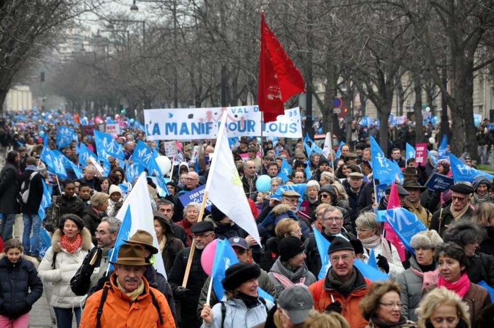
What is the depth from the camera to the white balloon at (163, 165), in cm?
3252.9
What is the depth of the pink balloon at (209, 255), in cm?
1294.1
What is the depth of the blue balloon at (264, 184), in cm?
2280.6
